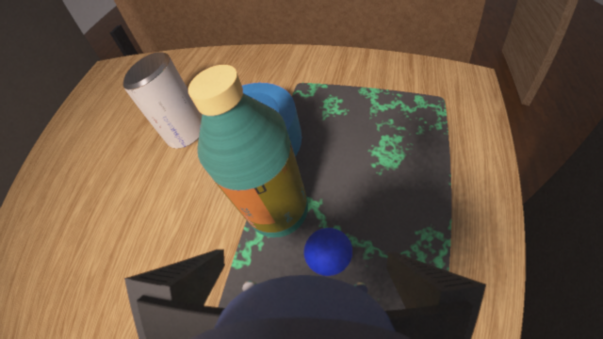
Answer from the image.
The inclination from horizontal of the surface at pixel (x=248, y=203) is 90 degrees.
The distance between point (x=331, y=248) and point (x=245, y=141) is 11.2cm.
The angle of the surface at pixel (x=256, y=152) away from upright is 30 degrees.
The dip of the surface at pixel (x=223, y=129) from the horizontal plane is 60 degrees.
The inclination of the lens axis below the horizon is 57 degrees.
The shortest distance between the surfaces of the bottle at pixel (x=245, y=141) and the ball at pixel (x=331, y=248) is 2.3cm.
